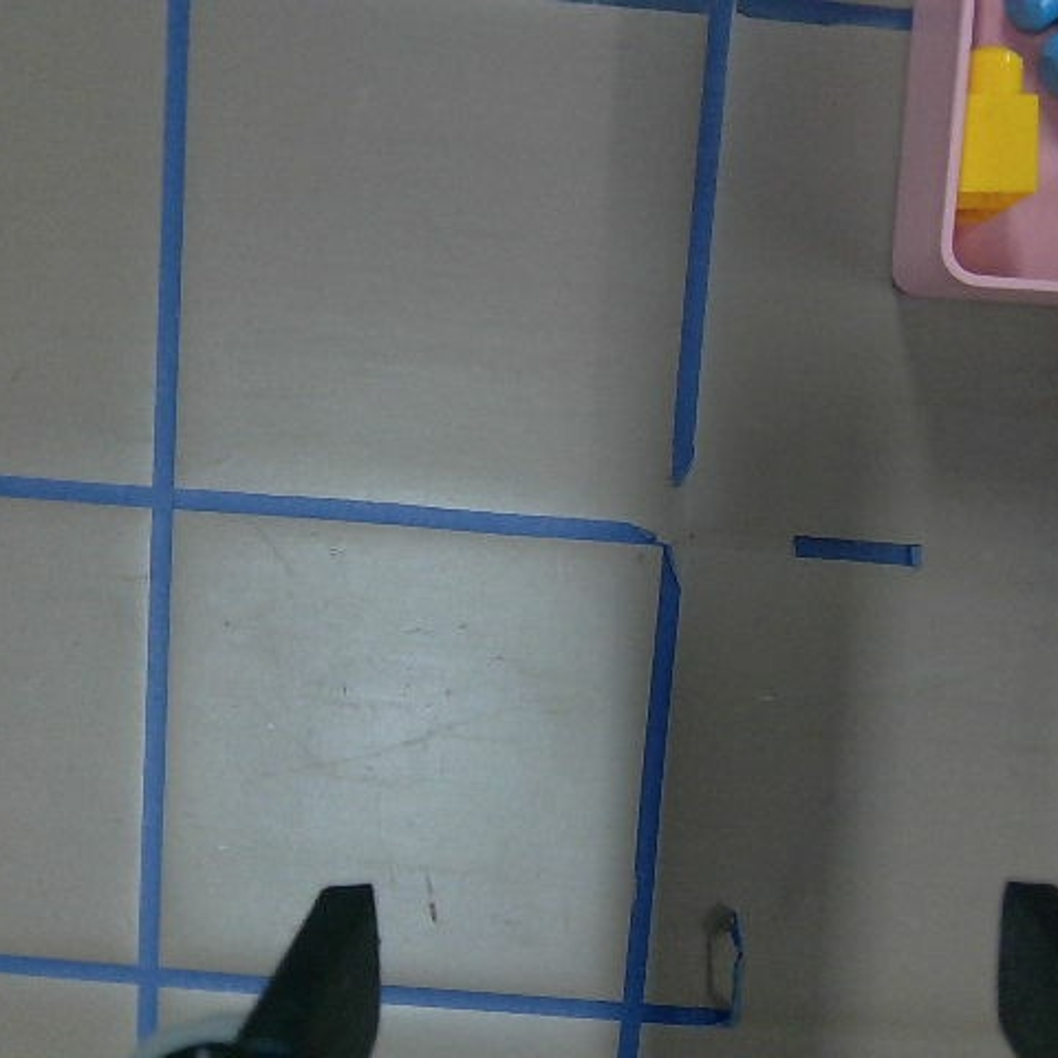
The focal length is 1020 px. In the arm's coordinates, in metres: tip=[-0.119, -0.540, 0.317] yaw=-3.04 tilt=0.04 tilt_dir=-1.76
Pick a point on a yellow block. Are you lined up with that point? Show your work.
Yellow block: at (999, 166)
Going straight down, the gripper lands at: (639, 606)
Offset right in the picture ~ 0.142 m
Offset up in the picture ~ 0.180 m
Picture right, in the arm's axes = (cos(yaw), sin(yaw)) = (cos(-3.04), sin(-3.04)) = (-0.995, -0.101)
Picture up, in the arm's axes = (-sin(yaw), cos(yaw)) = (0.101, -0.995)
Move = offset right * picture right + offset up * picture up = 0.142 * (-0.995, -0.101) + 0.180 * (0.101, -0.995) = (-0.123, -0.193) m
New position = tip + move = (-0.119, -0.540) + (-0.123, -0.193) = (-0.242, -0.733) m
Length of the move = sqrt((-0.123)**2 + (-0.193)**2) = 0.229 m
Lined up (within 0.02 m)? 0.229 >= 0.02, so no
